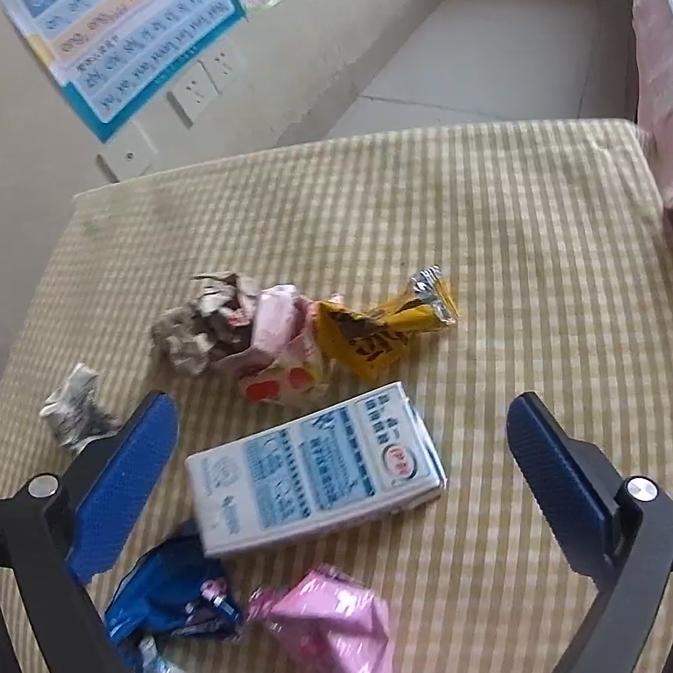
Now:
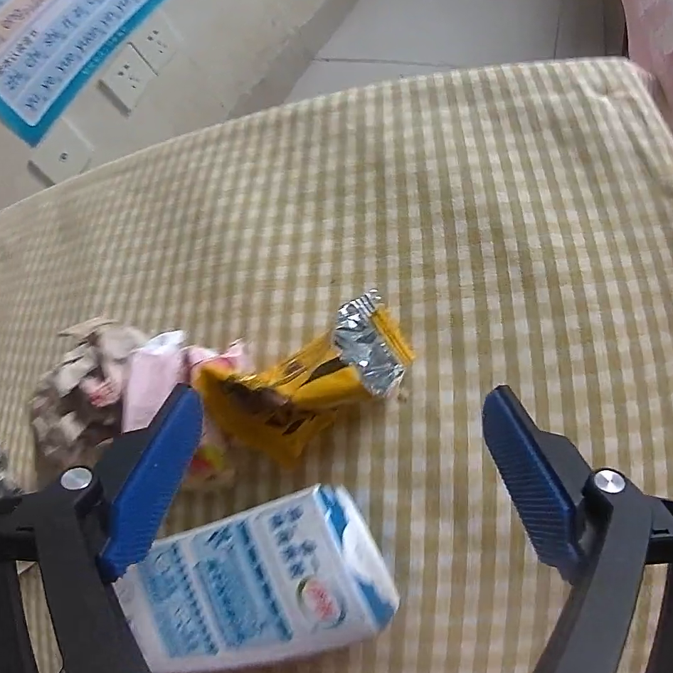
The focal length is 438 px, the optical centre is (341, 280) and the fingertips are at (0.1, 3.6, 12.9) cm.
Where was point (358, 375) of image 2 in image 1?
[432, 309]
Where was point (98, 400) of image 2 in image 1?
[234, 321]
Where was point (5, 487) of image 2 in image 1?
[94, 412]
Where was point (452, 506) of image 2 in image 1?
[484, 419]
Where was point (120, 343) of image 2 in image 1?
[250, 286]
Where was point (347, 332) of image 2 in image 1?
[422, 287]
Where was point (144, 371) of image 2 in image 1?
[270, 306]
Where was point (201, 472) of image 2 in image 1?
[302, 385]
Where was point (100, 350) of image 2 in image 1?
[237, 287]
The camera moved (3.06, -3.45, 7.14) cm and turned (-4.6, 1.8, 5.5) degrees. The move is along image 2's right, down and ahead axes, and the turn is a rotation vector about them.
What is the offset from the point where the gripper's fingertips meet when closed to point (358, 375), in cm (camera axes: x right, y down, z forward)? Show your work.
Match in image 1: (432, 309)
Lens distortion: small
Without the rotation = (432, 309) rotated by (4.6, -1.8, -5.5) degrees = (418, 266)
Parallax in y = 266 − 375 = -109 px
Pixels from centre = 266 − 280 = -14 px
Depth = (focal length × move down − pixels from centre × move ahead) ÷ parallax = (438 × (-3.45) − (-14) × 7.14) ÷ (-109) = (-1511.1 − (-99.96)) ÷ (-109) = -1411.14 ÷ (-109) = 12.9 cm
Right of the camera = (x − centre x) × depth ÷ focal length = (358 − 341) × 12.9 ÷ 438 = 0.5 cm
Down from the camera = (y − centre y) × depth ÷ focal length = (375 − 280) × 12.9 ÷ 438 = 2.8 cm
Offset = (right, down, depth) − fingertips = (0.5, 2.8, 12.9) − (0.1, 3.6, 12.9) = (0.4, -0.8, 0.0) cm
If I closed now, would that point be between the fingertips? yes
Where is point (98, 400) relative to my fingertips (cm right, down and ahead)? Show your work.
Match in image 1: (234, 321)
Lens distortion: too large to triangulate
Estimated depth ≈ 13.6 cm
Right of the camera ≈ -8.7 cm
Down from the camera ≈ 4.3 cm
Offset = (right, down, depth) − fingertips = (-8.7, 4.3, 13.6) − (0.1, 3.6, 12.9) = (-8.8, 0.7, 0.7) cm
If I closed now, would that point be between the fingertips? no
